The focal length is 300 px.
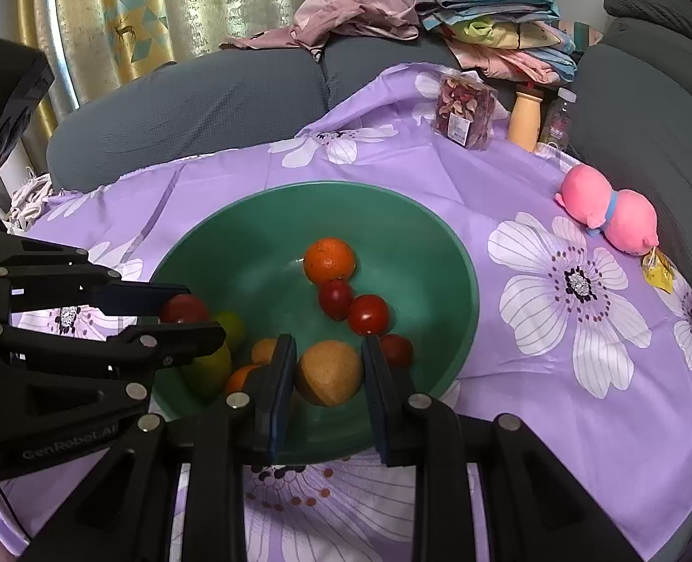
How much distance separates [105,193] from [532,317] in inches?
27.39

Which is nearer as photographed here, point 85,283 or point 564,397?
point 85,283

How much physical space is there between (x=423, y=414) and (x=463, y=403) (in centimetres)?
12.9

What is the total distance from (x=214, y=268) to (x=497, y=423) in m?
0.220

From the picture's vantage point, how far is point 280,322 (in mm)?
231

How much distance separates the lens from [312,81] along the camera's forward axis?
0.481 meters

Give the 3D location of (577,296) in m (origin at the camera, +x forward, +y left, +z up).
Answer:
(0.243, -0.242, -0.018)

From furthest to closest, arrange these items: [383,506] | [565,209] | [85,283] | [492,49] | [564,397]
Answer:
[492,49] → [565,209] → [564,397] → [383,506] → [85,283]

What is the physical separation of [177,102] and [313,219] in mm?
486

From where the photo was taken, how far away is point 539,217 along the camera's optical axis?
330mm

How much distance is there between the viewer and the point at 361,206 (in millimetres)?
229

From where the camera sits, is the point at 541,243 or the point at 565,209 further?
the point at 565,209

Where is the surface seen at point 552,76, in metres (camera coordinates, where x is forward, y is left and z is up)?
(0.380, -0.422, 0.399)

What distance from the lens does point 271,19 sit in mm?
645

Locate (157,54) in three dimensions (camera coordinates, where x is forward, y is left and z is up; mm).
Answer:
(635, 630, 765)

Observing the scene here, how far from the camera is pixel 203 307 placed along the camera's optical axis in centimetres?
13.5

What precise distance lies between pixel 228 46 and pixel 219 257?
595mm

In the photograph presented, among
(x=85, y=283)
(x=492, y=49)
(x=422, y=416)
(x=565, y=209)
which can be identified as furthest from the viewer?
(x=492, y=49)

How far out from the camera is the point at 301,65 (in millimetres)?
464

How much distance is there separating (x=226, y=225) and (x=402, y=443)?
20.8 centimetres

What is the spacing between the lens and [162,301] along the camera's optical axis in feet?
0.438

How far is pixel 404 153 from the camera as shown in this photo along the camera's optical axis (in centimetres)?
38.4

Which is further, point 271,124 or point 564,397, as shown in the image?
point 271,124
